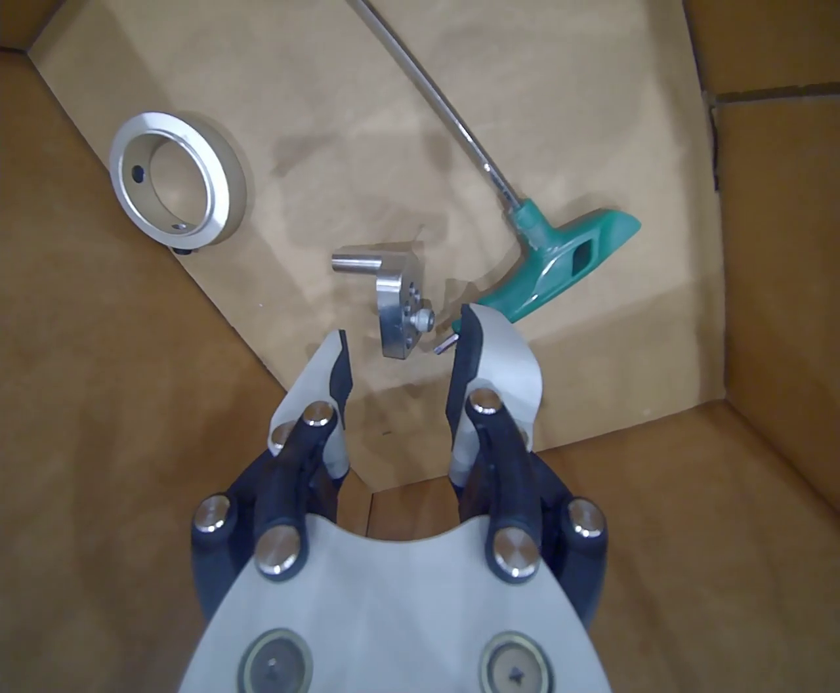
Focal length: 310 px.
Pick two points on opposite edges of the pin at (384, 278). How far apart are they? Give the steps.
Real size ≈ 4.7 cm
Opposite edges: (365, 245), (419, 338)
Apparent size = √((419 - 365)² + (338 - 245)²) = 108 px
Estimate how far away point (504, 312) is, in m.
0.13
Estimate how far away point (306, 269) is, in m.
0.14
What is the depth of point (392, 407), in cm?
17.9
